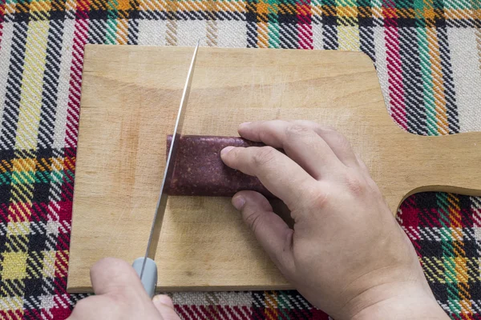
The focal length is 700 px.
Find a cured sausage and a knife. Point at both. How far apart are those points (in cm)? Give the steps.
Cured sausage: pixel (209, 168), depth ≈ 52.1 cm
Knife: pixel (151, 244), depth ≈ 47.5 cm
Gap across the image ≈ 6.3 cm
Depth gap = 52.1 - 47.5 = 4.6 cm
Straight-line distance = sqrt(gap across the image^2 + depth gap^2) = sqrt(6.3^2 + 4.6^2) = 7.8 cm
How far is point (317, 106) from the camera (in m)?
0.56
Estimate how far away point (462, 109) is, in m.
0.60
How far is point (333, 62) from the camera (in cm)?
56.6
